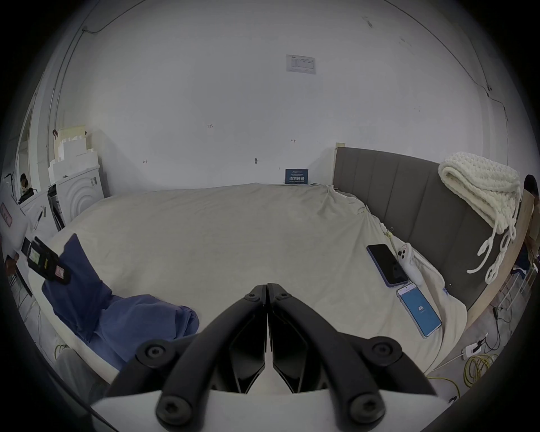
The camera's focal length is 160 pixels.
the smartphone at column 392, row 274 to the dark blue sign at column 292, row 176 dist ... 99.3 cm
